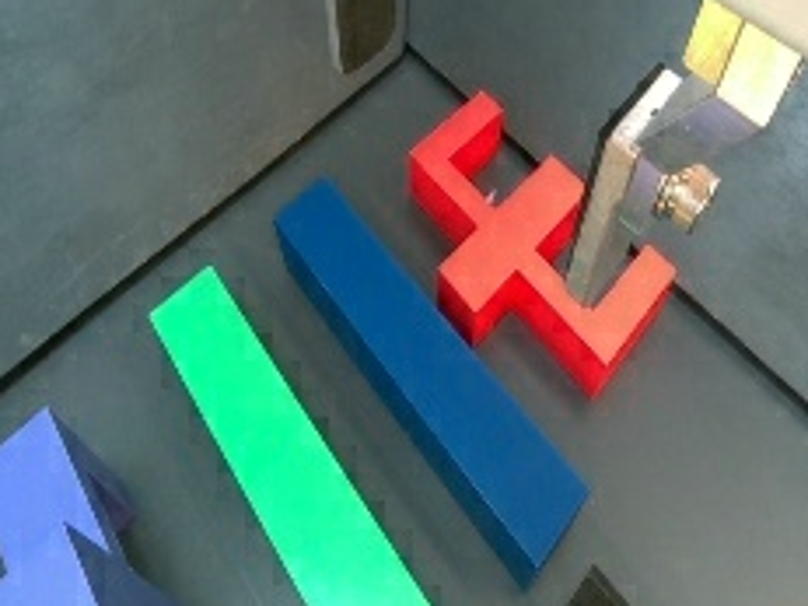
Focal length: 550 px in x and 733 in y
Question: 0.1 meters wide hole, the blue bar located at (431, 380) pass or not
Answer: Yes

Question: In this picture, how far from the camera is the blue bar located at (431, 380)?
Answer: About 10.6 inches

